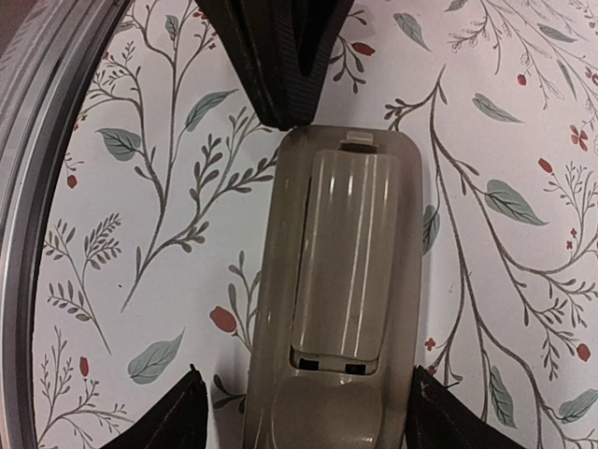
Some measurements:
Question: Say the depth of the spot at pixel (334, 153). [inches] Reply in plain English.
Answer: It's about 3.3 inches away.

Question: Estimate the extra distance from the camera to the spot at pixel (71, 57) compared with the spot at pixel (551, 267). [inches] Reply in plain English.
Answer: Estimated 2.3 inches.

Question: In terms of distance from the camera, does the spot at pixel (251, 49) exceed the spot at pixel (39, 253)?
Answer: Nope

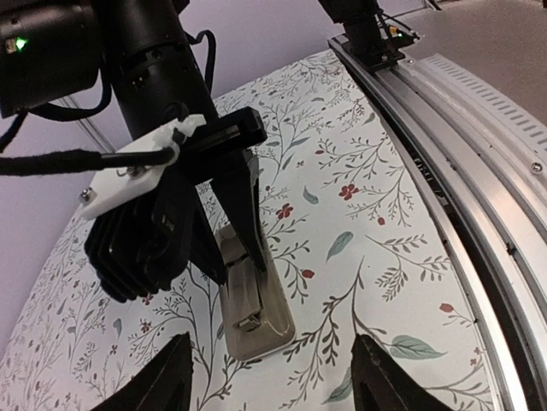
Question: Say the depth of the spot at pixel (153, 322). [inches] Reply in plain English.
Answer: It's about 9.8 inches away.

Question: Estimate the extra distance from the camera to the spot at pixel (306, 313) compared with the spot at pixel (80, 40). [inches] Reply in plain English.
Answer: Estimated 3.2 inches.

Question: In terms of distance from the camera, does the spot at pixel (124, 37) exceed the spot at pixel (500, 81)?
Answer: Nope

